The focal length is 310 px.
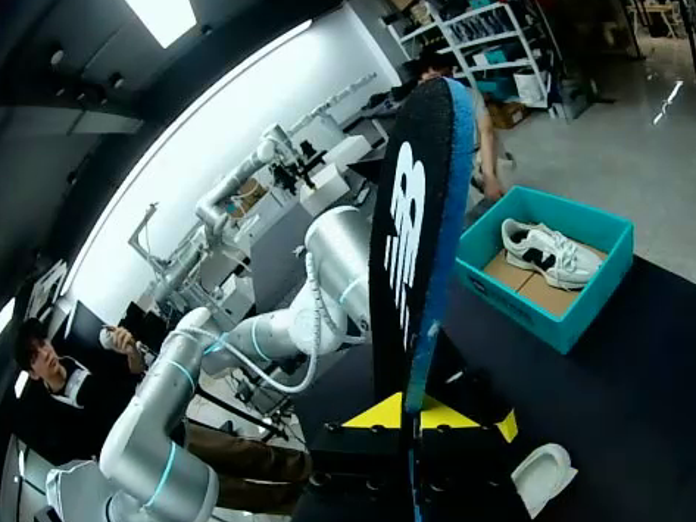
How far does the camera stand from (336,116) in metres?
4.39

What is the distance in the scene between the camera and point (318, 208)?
2.00 m

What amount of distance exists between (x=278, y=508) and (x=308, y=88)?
4802mm

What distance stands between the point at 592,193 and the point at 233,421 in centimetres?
349.4

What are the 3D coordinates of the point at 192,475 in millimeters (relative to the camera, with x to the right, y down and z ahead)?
(-241, 288, 318)

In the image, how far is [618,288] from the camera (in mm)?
492

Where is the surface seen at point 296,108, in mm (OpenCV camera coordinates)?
(-854, -2253, 4173)

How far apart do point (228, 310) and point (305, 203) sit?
1308 mm

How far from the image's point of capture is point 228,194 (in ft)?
4.62

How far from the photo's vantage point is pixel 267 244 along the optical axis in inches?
90.61

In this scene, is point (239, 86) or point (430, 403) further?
point (239, 86)

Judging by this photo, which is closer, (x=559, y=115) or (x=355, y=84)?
(x=559, y=115)

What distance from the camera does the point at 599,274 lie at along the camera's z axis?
433mm

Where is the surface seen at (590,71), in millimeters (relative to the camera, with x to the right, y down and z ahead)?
(3314, -2957, 2840)

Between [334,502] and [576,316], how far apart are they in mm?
577

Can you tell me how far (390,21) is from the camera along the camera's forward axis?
3793 mm

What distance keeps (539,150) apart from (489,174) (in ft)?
4.89

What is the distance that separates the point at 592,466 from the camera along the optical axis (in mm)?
317

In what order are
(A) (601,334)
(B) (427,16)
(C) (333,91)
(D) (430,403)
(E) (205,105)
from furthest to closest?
(C) (333,91) > (E) (205,105) > (B) (427,16) > (A) (601,334) > (D) (430,403)

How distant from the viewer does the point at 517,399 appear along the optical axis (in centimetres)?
51.4

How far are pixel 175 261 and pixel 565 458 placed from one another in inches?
76.70

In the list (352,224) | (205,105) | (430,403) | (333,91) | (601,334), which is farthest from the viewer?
(333,91)

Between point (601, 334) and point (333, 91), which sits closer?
point (601, 334)
